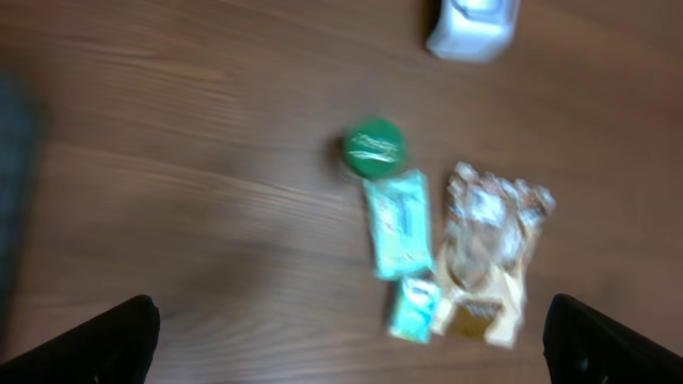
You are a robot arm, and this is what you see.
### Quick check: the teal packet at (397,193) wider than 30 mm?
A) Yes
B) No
A) Yes

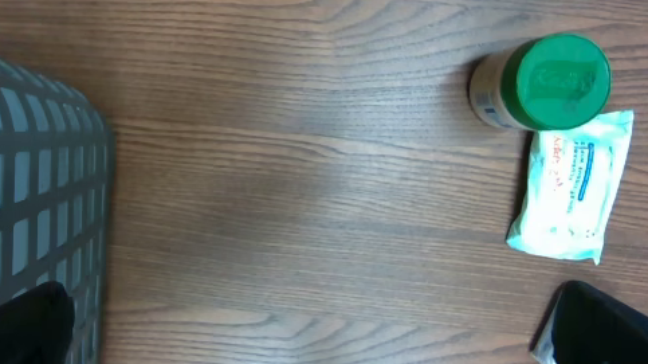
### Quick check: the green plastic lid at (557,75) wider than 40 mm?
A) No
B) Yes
B) Yes

